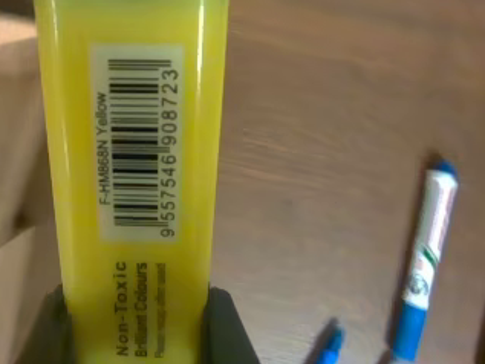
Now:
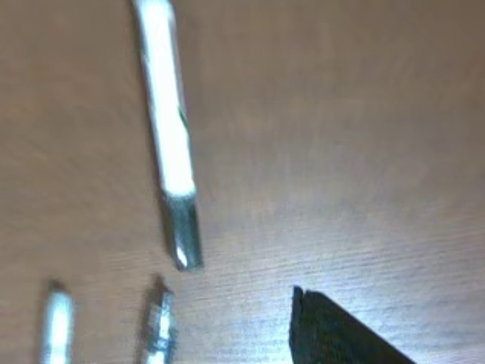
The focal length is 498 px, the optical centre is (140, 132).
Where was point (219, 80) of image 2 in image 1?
out of view
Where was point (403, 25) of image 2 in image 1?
out of view
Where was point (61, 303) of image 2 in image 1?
out of view
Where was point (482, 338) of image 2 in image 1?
out of view
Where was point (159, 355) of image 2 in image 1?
out of view
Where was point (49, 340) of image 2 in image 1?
out of view
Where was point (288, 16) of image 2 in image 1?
out of view
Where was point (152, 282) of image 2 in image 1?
out of view
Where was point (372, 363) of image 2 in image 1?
on the gripper
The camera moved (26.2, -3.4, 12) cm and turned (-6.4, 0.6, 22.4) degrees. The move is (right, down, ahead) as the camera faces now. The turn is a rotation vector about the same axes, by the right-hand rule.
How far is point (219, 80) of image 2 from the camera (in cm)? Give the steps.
Match in image 1: out of view, so can't triangulate
Depth by eye: about 24.4 cm
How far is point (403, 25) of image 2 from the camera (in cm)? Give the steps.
Match in image 1: out of view, so can't triangulate
Depth by eye: about 24.5 cm
